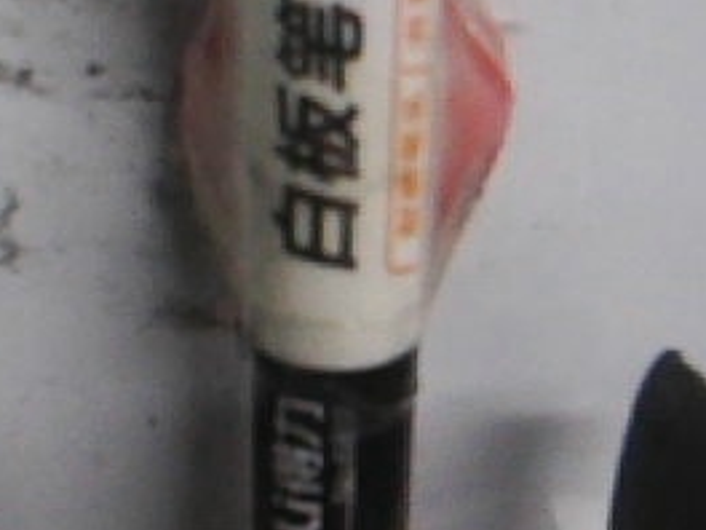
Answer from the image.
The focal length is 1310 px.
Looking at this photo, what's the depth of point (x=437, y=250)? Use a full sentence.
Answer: The camera sees point (x=437, y=250) at a depth of 0.114 m.
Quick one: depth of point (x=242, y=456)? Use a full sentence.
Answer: From where the picture was taken, point (x=242, y=456) is about 0.142 m away.
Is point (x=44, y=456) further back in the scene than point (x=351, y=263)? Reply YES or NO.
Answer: YES
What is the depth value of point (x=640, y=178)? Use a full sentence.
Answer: The picture puts point (x=640, y=178) at a depth of 0.133 m.
